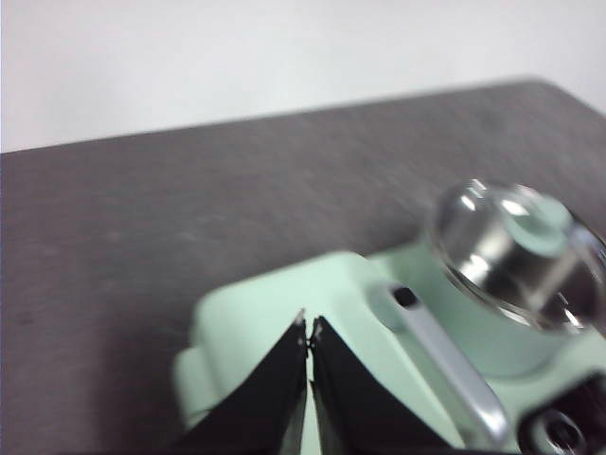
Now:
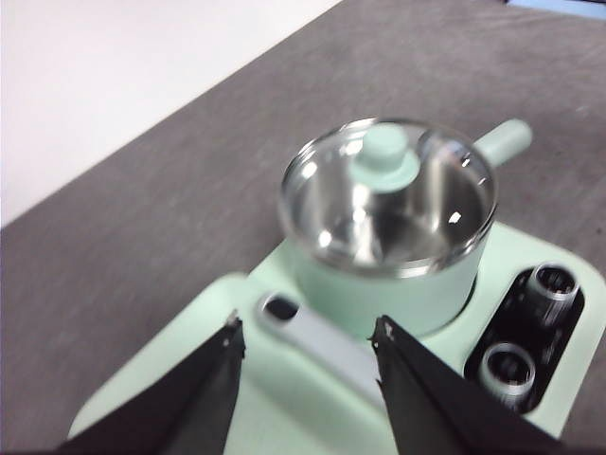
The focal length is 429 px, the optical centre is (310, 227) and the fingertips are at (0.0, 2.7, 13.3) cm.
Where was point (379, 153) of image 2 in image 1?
[542, 219]
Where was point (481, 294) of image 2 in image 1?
[559, 373]
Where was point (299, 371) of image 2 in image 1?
[392, 351]
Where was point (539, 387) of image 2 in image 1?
out of view
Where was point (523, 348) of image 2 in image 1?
[578, 428]
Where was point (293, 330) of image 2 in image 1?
[407, 316]
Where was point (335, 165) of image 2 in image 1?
[482, 212]
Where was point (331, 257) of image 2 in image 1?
[461, 275]
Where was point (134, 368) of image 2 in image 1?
[256, 286]
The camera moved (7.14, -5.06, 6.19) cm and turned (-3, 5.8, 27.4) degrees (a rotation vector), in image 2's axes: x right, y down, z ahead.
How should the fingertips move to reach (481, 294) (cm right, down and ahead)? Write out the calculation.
Match in image 1: (559, 373)
Lens distortion: small
Corrected for the turn = (559, 373) rotated by (3, -5.8, -27.4) degrees = (534, 230)
Parallax in y = 230 - 294 = -64 px
Pixels from centre = 230 - 227 = 3 px
Depth = (focal length * move down - pixels from centre * move ahead) / parallax = (429 * (-5.06) - 3 * 6.19) / (-64) = (-2170.74 - 18.57) / (-64) = -2189.31 / (-64) = 34.2 cm
Right of the camera = (x - centre x) * depth / focal length = (481 - 310) * 34.2 / 429 = 13.6 cm
Down from the camera = (y - centre y) * depth / focal length = (294 - 227) * 34.2 / 429 = 5.3 cm
Offset = (right, down, depth) - fingertips = (13.6, 5.3, 34.2) - (0.0, 2.7, 13.3) = (13.6, 2.6, 20.9) cm
Between the fingers? no
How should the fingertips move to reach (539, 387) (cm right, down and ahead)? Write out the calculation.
Match in image 1: out of view, so can't triangulate
Depth ≈ 29.4 cm
Right of the camera ≈ 15.6 cm
Down from the camera ≈ 10.8 cm
Offset = (right, down, depth) - fingertips = (15.6, 10.8, 29.4) - (0.0, 2.7, 13.3) = (15.6, 8.1, 16.1) cm
Between the fingers? no
